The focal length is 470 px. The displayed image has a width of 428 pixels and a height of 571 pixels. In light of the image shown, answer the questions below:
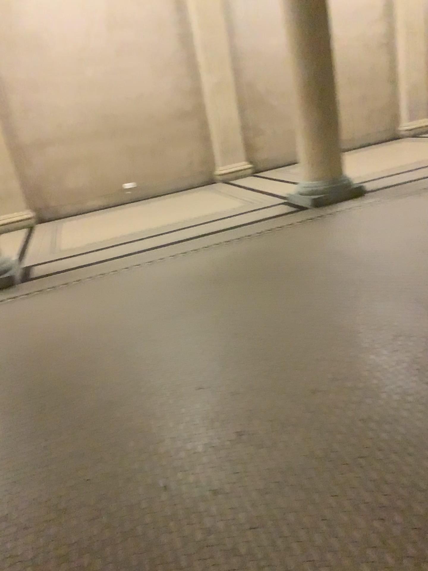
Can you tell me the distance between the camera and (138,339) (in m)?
3.24

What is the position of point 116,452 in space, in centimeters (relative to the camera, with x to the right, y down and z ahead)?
(-44, 78, 215)

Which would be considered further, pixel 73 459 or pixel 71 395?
pixel 71 395

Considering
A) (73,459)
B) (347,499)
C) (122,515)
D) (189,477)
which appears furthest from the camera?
(73,459)

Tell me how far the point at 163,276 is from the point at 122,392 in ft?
6.27

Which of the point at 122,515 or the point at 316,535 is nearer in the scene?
the point at 316,535

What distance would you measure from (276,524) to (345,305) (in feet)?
5.70

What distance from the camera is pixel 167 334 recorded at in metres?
3.22

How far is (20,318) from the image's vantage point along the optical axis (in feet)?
13.3

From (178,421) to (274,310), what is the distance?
123 centimetres

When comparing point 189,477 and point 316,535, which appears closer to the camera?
point 316,535

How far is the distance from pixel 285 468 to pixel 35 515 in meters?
1.00

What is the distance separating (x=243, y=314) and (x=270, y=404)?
107 centimetres

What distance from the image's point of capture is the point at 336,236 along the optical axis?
455cm

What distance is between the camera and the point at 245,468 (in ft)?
6.26

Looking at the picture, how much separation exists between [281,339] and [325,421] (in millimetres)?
820

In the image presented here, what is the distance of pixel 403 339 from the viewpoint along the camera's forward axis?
260cm

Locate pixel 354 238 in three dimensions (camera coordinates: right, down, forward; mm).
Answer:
(1307, -375, 4383)

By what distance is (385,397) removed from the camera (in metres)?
2.17

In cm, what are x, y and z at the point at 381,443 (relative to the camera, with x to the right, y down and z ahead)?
(67, 66, 190)

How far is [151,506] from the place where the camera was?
181cm

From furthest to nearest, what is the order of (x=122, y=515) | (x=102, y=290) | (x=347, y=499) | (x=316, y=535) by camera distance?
(x=102, y=290) > (x=122, y=515) > (x=347, y=499) > (x=316, y=535)

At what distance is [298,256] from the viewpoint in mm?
4215
